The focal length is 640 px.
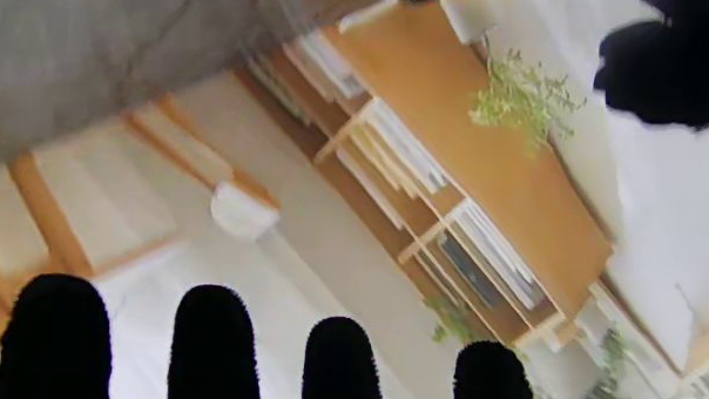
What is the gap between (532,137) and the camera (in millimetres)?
666

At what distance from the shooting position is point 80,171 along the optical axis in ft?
1.574

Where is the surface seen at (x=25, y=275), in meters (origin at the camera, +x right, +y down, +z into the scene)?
(-0.217, 0.051, 0.428)

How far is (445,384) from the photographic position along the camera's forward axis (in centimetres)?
48.2

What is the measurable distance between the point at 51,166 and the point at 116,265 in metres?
0.092

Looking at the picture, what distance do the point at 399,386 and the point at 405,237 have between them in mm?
128

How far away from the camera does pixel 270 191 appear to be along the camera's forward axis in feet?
1.713

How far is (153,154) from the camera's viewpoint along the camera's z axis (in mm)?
508

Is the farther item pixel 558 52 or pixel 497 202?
pixel 558 52

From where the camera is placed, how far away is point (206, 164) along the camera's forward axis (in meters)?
0.518

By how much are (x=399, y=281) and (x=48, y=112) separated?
0.280 m

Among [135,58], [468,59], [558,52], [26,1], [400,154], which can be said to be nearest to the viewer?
[26,1]

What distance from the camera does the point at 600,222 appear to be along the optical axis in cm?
67.6

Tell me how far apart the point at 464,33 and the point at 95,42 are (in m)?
0.434

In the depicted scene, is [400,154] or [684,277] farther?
[684,277]

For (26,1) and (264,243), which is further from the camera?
(264,243)

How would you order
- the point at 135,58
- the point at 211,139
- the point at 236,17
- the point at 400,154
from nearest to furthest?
the point at 135,58
the point at 236,17
the point at 211,139
the point at 400,154

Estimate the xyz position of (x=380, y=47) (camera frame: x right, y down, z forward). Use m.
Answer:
(0.027, -0.150, 0.654)

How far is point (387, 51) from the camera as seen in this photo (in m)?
0.654

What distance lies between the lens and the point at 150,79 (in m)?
0.487

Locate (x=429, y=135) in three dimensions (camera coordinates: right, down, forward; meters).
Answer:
(0.071, -0.059, 0.610)

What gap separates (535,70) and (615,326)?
0.300 m

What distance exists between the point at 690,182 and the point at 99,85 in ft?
2.180
